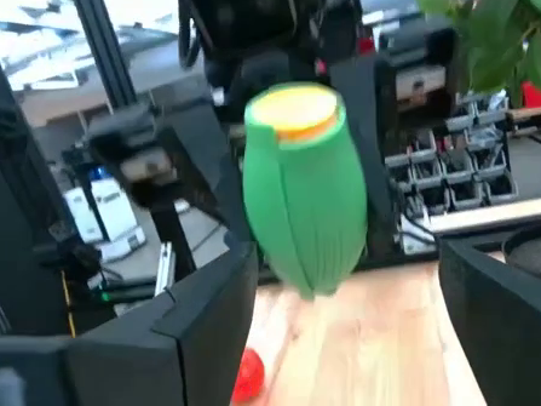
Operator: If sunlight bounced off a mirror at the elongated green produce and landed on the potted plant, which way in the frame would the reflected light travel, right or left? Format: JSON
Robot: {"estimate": "right"}
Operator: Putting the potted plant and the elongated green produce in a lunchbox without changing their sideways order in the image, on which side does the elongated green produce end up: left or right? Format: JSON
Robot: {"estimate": "left"}
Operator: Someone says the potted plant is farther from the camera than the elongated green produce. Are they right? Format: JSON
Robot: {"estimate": "yes"}
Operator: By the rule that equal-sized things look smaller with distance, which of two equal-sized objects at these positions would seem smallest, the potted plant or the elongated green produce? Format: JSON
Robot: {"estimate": "the potted plant"}
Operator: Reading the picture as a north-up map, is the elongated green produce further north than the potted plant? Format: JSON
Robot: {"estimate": "no"}
